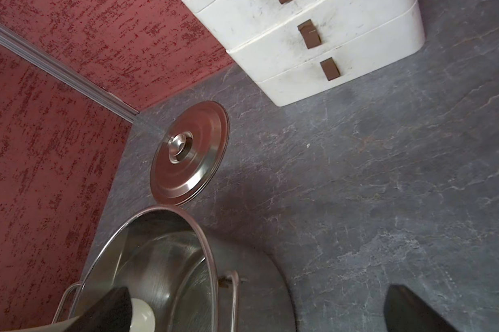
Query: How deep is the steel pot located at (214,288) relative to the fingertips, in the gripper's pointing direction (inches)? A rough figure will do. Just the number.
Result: 4
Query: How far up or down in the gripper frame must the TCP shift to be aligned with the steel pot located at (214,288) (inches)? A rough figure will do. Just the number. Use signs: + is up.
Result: -5
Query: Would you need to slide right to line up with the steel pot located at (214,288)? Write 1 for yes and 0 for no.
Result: 0
